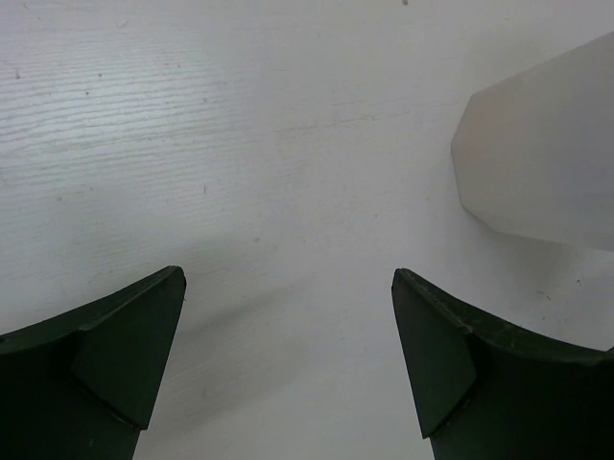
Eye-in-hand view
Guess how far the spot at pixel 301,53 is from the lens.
0.296 metres
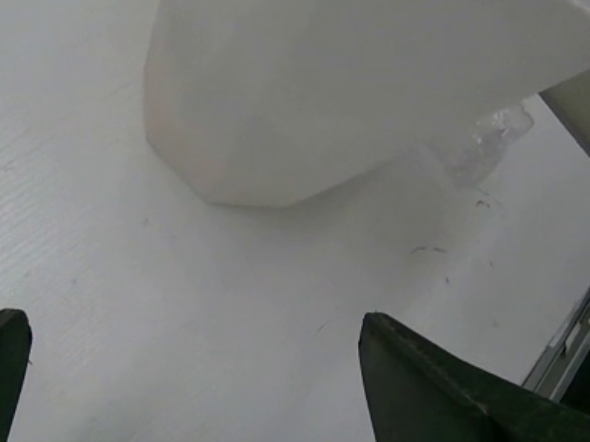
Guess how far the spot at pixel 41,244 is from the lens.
0.367 metres
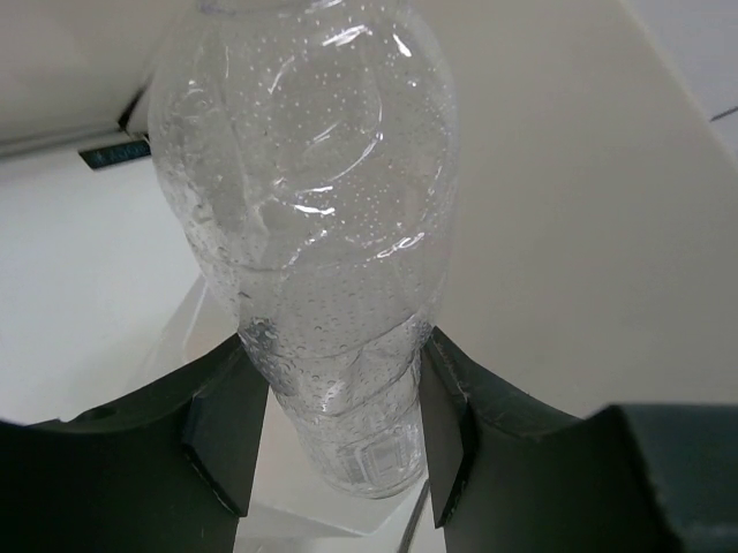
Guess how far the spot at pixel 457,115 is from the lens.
0.505 metres
